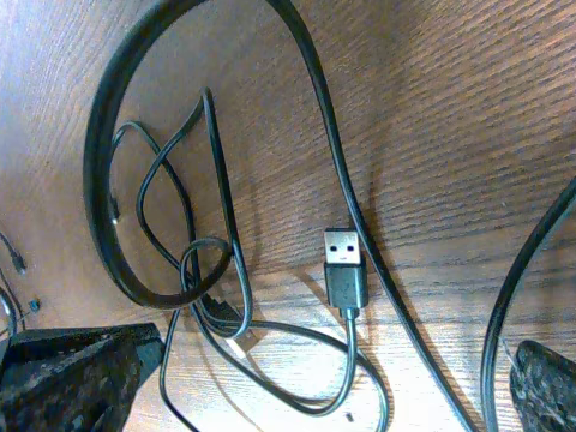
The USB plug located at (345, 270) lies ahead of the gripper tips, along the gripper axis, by 1.9 inches.
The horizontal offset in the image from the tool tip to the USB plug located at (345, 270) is 0.2 inches to the right.
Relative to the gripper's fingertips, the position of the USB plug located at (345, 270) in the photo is higher.
